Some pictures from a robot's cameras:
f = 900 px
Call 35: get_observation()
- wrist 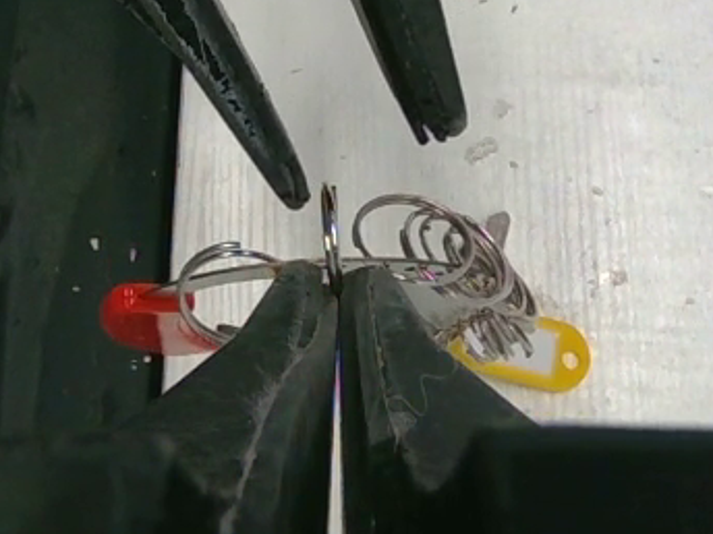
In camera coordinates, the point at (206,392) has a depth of 9.3 centimeters.
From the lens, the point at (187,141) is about 32.3 centimeters away.
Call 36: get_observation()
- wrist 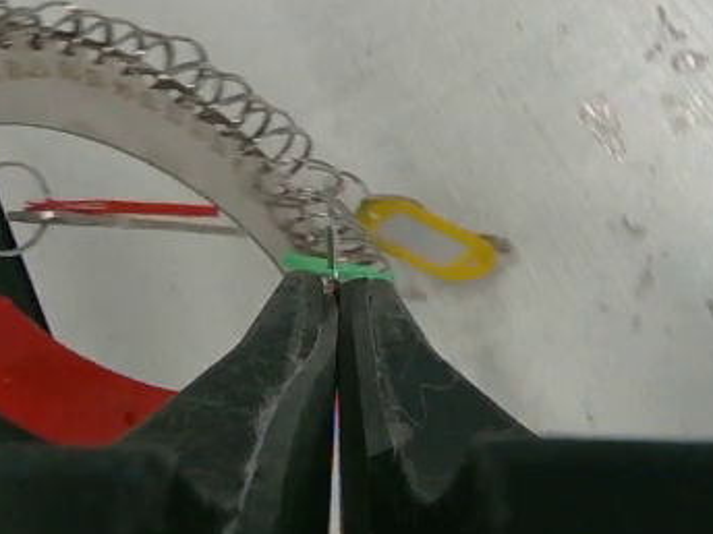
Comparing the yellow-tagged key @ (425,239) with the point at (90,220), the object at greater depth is the point at (90,220).
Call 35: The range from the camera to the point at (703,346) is 29.2 centimeters.
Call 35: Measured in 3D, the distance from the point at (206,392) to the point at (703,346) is 23.6 centimeters.
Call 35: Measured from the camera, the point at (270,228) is 31.3 centimeters away.
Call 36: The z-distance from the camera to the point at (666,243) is 27.8 centimeters.
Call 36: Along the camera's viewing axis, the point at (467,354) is 30.1 centimeters out.
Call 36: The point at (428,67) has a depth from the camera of 31.1 centimeters.
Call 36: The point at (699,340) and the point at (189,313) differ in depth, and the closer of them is the point at (699,340).
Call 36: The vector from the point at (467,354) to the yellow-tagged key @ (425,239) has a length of 4.1 centimeters.
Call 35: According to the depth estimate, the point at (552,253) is 30.2 centimeters from the camera.
